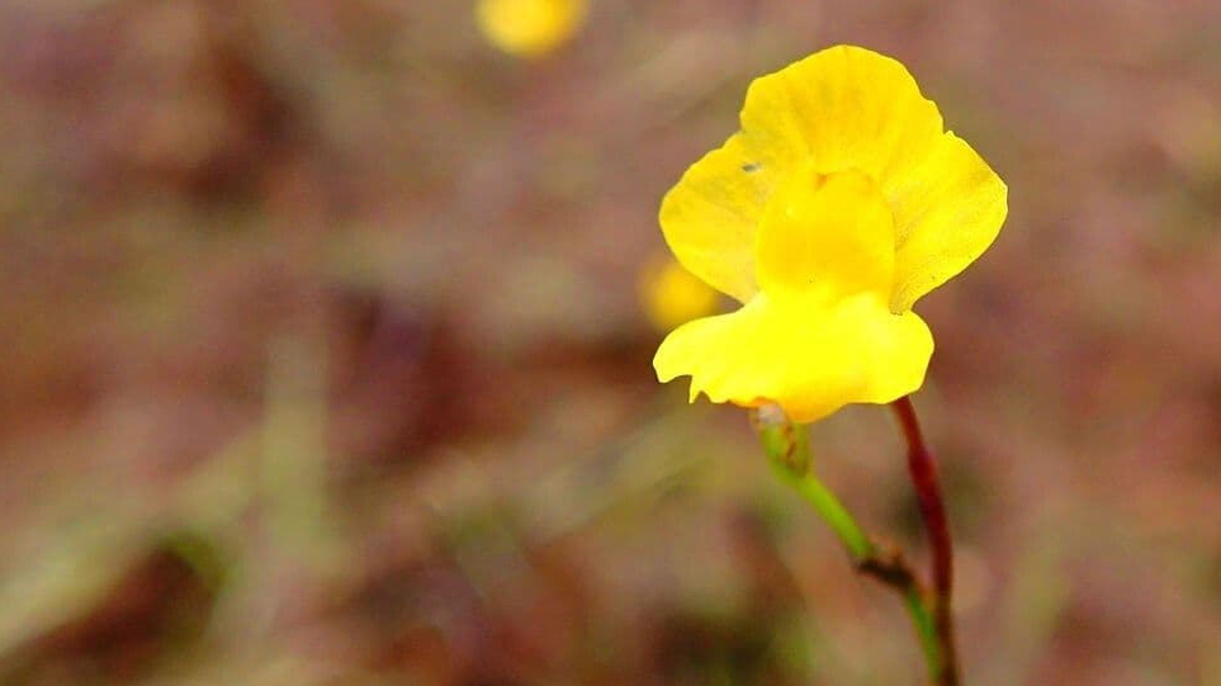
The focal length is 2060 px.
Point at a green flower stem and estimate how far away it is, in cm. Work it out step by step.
Location: (850, 531)
Edges: (762, 417), (940, 662)
Size in pixels = sqrt((940 - 762)^2 + (662 - 417)^2) = 303 px
True size ≈ 1.1 cm
Depth = focal length * true size / size in pixels = 2060 * 1.1 / 303 = 7.5 cm
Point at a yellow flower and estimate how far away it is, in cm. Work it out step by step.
Location: (826, 240)
Edges: (743, 405), (903, 69)
Size in pixels = sqrt((903 - 743)^2 + (405 - 69)^2) = 372 px
True size ≈ 1.3 cm
Depth = focal length * true size / size in pixels = 2060 * 1.3 / 372 = 7.2 cm
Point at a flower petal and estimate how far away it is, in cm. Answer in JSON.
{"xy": [801, 356], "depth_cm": 7.0}
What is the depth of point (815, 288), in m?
0.074
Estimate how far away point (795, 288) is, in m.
0.074
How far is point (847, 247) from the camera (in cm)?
7.4
